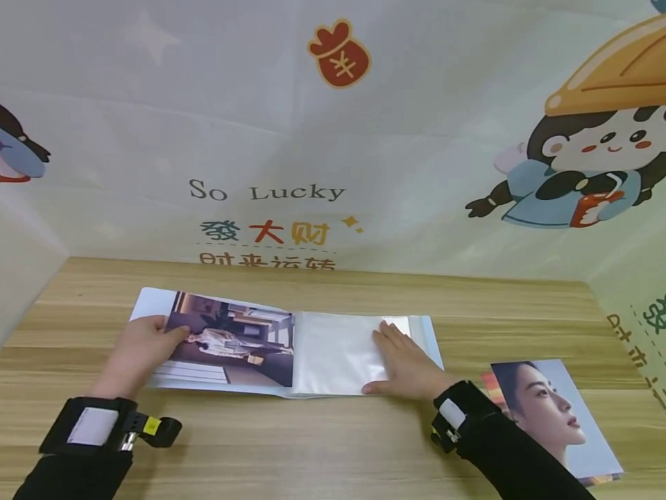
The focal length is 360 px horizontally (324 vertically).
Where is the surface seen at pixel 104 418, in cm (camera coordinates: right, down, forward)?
(-20.9, 17.3, 34.7)

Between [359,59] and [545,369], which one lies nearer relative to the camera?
[359,59]

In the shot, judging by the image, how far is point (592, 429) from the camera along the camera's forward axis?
0.50 meters

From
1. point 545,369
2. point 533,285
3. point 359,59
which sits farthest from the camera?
point 533,285

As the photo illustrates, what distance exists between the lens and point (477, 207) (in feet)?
1.72

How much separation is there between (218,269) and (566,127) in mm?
598

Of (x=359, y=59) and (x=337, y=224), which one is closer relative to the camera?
(x=359, y=59)

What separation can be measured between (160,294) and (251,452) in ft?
0.85

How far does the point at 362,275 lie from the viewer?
2.271 ft

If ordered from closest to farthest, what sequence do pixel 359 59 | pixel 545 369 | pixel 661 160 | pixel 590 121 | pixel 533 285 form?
pixel 359 59
pixel 590 121
pixel 661 160
pixel 545 369
pixel 533 285

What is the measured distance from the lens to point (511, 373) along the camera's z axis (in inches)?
22.00

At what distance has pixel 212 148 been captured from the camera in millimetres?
445

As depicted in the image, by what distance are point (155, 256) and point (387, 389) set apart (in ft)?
1.56

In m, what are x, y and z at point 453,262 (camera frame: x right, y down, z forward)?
(0.228, 0.027, 0.662)

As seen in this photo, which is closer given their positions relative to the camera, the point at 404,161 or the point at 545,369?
the point at 404,161

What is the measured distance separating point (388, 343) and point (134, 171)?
0.44m

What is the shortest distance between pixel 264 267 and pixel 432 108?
436mm

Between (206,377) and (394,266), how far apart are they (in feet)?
1.24

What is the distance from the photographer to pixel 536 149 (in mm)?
430

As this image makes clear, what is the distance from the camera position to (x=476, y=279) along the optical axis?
70.0 cm

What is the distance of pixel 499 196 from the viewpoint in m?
0.50

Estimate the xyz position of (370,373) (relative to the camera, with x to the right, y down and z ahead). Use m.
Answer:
(0.057, 0.206, 0.537)

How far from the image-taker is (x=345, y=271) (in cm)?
69.5
